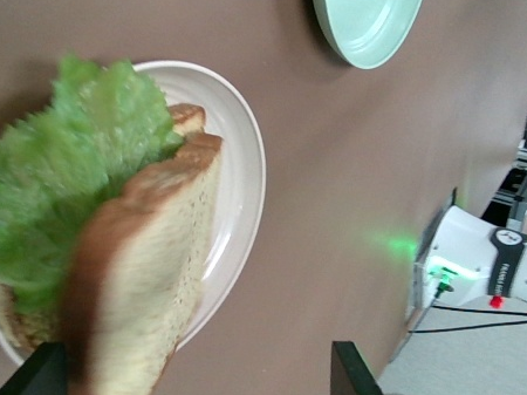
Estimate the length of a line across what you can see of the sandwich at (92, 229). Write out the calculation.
Physical size ≈ 13.9 cm
Endpoints: (27, 353), (163, 95)
Size in the image = √((163 − 27)² + (353 − 95)²) = 292 px
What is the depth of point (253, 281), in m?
0.417
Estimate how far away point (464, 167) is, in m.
0.896
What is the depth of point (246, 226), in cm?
34.1
